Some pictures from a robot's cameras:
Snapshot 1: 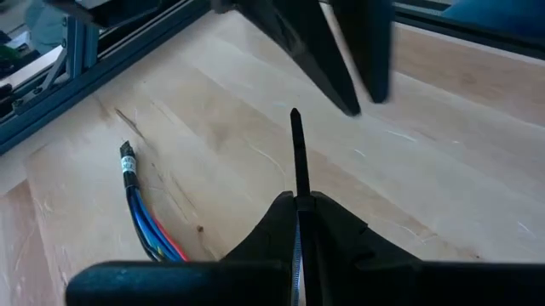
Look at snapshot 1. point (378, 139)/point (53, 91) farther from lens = point (53, 91)
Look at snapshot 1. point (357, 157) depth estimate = 16.9 centimetres
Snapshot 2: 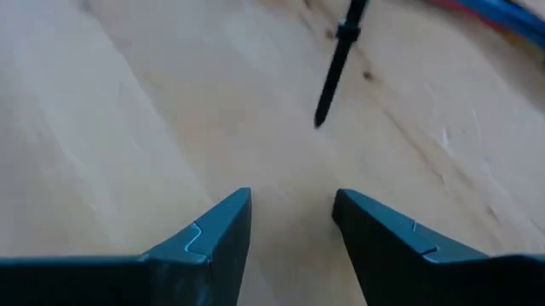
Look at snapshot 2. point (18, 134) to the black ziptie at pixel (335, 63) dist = 15.0 centimetres
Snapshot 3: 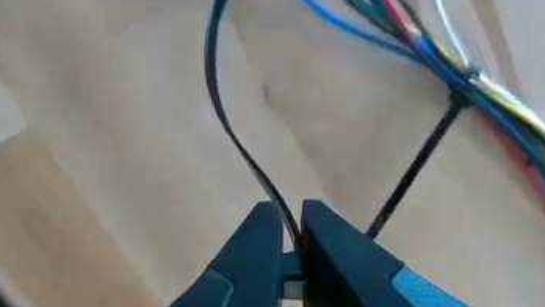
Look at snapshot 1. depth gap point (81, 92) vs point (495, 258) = 16.5 centimetres
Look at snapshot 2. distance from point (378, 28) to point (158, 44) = 10.6 centimetres
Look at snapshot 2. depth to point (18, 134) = 12.7 centimetres
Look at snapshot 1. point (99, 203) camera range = 20.1 centimetres
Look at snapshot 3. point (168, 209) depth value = 21.0 centimetres
